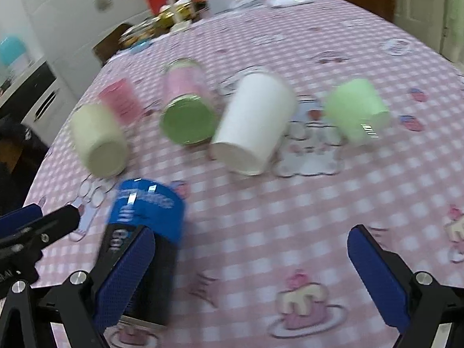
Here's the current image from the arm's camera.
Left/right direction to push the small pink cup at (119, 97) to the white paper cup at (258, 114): right.
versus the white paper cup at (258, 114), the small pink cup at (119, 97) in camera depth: farther
